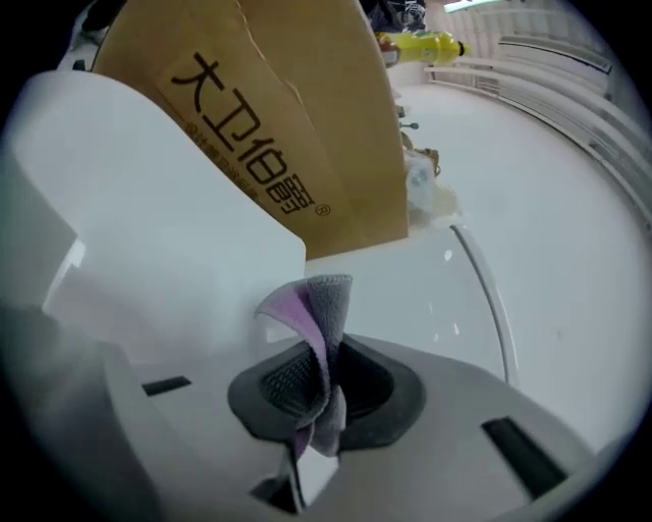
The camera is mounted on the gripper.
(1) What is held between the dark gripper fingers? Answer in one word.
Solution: Cloth
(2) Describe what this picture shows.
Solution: A gripper's dark fingers hold a folded grey and purple cloth near white surfaces, with a brown cardboard item bearing Chinese writing and a yellow bottle-like object behind.
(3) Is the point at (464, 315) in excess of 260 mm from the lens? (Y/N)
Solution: N
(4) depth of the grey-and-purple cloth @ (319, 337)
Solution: 93 mm
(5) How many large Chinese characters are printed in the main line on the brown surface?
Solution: There are four large characters.
